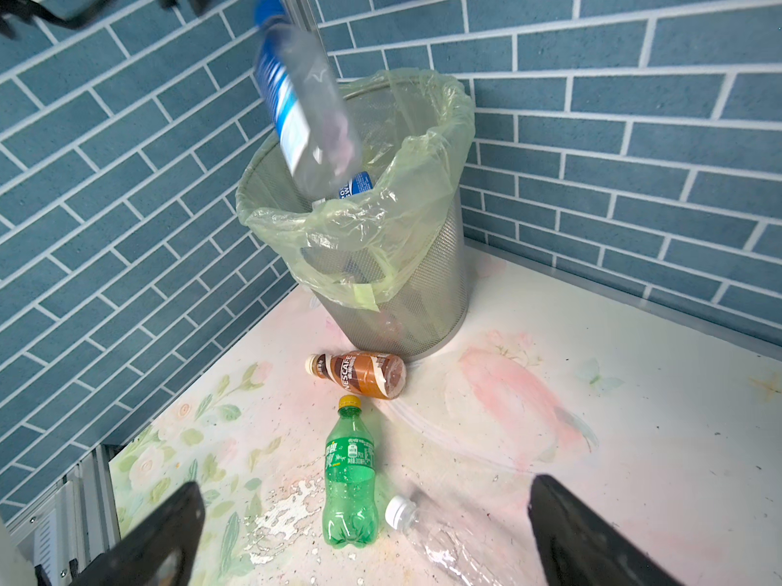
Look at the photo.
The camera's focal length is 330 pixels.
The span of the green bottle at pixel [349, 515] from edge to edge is 5.7 centimetres.
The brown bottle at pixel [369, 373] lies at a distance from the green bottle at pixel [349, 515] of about 15.7 centimetres.
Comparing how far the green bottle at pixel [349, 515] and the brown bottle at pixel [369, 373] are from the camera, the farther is the brown bottle.
